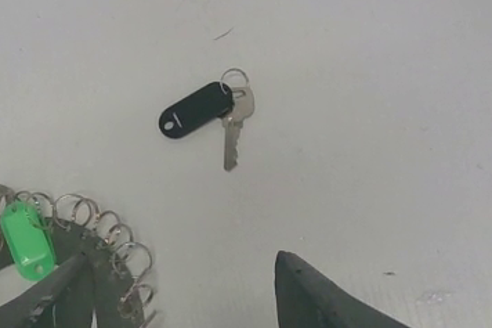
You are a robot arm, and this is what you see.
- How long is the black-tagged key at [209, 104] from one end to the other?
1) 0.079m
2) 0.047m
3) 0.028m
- 2
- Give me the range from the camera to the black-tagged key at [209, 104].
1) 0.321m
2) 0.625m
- 1
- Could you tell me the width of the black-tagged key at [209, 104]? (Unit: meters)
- 0.021m.
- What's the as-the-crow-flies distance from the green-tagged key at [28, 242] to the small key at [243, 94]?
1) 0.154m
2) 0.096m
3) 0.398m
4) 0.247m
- 1
